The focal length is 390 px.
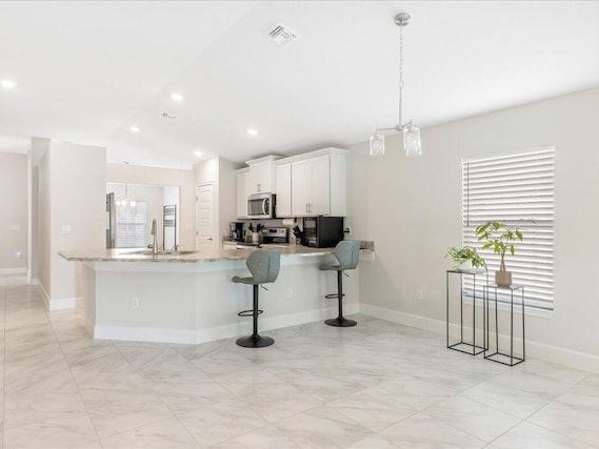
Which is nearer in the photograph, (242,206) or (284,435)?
(284,435)

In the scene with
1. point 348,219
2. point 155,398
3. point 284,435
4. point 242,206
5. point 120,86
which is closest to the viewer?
point 284,435

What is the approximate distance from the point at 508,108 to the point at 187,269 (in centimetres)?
357

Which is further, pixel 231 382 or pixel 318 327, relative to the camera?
pixel 318 327

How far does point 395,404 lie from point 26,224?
950cm

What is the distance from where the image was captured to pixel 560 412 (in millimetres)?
2687

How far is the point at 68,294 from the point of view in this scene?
224 inches

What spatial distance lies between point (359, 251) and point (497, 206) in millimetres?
1720

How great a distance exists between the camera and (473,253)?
3860 millimetres

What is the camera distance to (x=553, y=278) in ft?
12.0

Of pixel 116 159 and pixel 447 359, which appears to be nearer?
pixel 447 359

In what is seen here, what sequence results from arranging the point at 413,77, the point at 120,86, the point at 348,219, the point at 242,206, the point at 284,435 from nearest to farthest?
the point at 284,435 < the point at 413,77 < the point at 120,86 < the point at 348,219 < the point at 242,206

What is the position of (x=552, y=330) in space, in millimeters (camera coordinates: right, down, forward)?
(2299, 969, 3648)

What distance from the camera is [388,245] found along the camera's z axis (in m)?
5.09

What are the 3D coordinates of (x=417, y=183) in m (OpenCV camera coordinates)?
(1.41, -0.49, 4.74)

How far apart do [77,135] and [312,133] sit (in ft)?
13.4

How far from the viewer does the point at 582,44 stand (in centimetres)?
281

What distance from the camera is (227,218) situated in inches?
292

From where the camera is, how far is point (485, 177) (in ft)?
13.6

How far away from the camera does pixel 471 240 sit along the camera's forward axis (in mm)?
4275

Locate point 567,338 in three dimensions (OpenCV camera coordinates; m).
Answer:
(2.37, 1.01, 3.54)

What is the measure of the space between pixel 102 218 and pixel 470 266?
5.30 metres

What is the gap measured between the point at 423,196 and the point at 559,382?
7.41 feet
